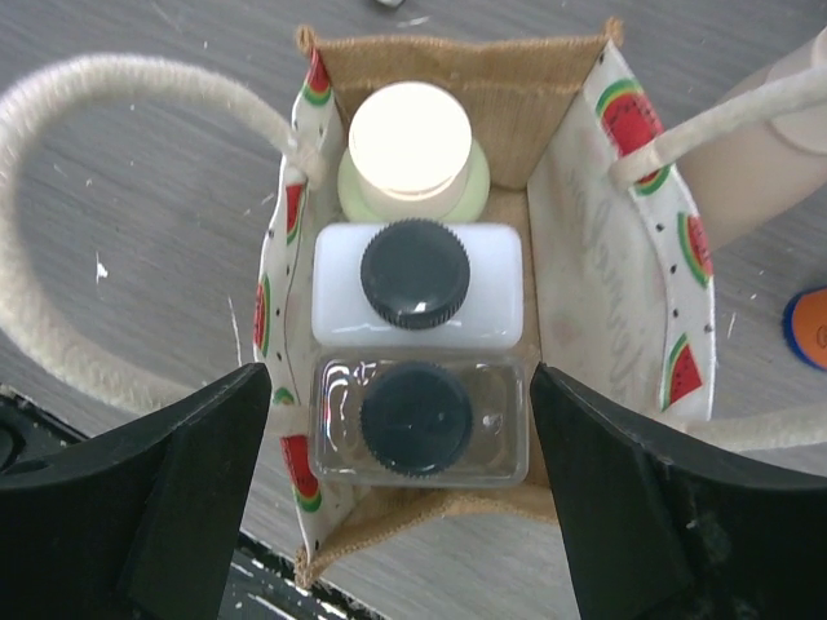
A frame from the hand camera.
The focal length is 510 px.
distance, fingertips to the white bottle @ <411, 283> (centimetres) = 3.0
end effector advance needed to reach the canvas bag @ <618, 274> (centimetres) = 9.4
